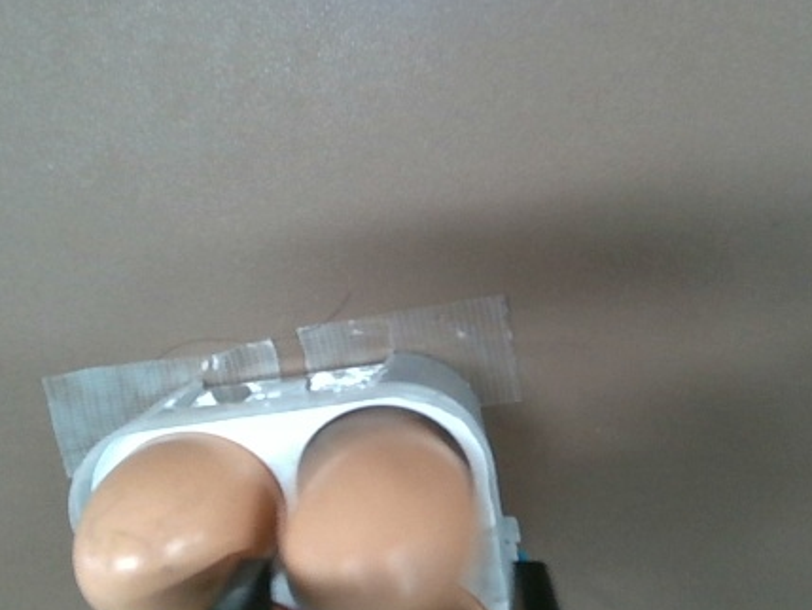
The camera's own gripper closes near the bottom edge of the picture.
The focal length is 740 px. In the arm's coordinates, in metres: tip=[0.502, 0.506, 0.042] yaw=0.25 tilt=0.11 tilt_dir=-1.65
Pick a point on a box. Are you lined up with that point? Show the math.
Box: at (466, 425)
Where the gripper would land: (395, 599)
Error right in the picture ~ 0.016 m
Error up in the picture ~ 0.037 m
Picture right, in the arm's axes = (cos(yaw), sin(yaw)) = (cos(0.25), sin(0.25)) = (0.969, 0.247)
Picture up, in the arm's axes = (-sin(yaw), cos(yaw)) = (-0.247, 0.969)
Move = error right * picture right + error up * picture up = 0.016 * (0.969, 0.247) + 0.037 * (-0.247, 0.969) = (0.006, 0.040) m
Goal = tip + move = (0.502, 0.506) + (0.006, 0.040) = (0.508, 0.546) m
Length of the move = sqrt(0.006**2 + 0.040**2) = 0.040 m
Lined up (within 0.02 m)? 0.040 >= 0.02, so no
